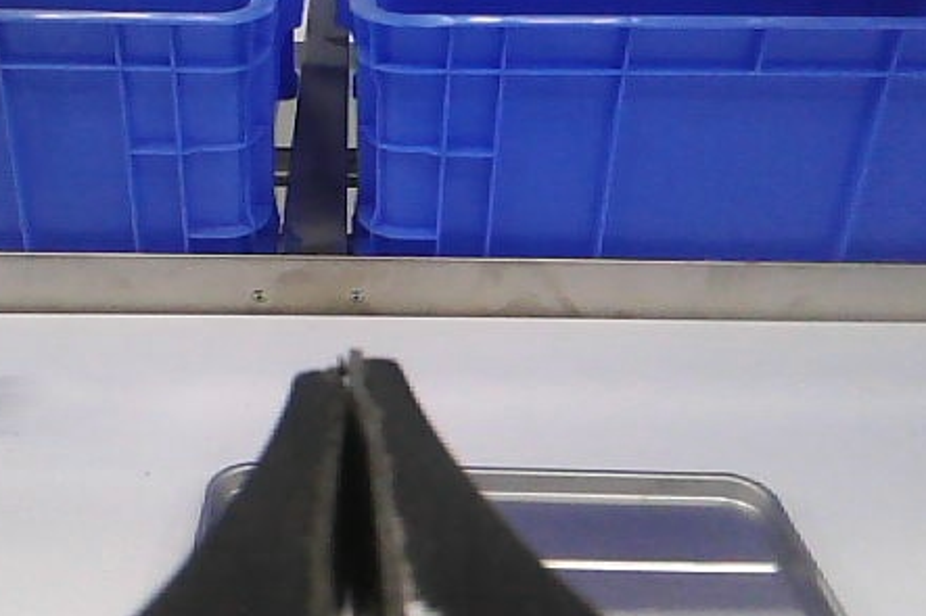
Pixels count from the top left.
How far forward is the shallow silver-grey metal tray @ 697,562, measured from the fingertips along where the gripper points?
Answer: 22.1 centimetres in the pointing direction.
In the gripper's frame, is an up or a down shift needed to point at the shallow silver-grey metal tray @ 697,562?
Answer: Move down.
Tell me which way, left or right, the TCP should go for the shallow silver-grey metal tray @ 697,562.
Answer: right
